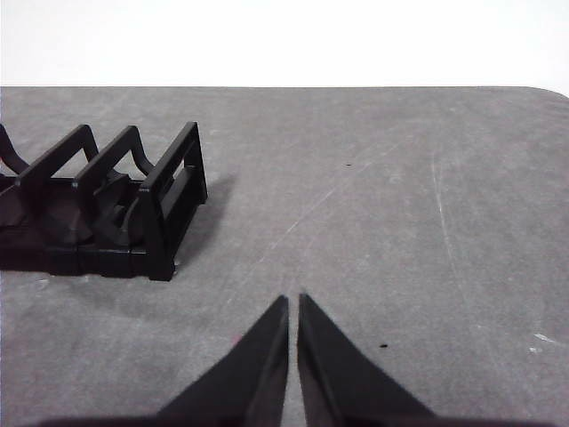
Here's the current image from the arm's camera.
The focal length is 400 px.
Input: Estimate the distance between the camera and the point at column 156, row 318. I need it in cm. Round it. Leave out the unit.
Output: 27
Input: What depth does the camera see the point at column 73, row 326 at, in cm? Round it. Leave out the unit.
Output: 26
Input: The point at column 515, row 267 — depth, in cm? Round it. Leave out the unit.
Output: 31
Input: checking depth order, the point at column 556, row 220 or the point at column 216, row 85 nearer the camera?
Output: point at column 556, row 220
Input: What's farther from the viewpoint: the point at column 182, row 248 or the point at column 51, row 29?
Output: point at column 51, row 29
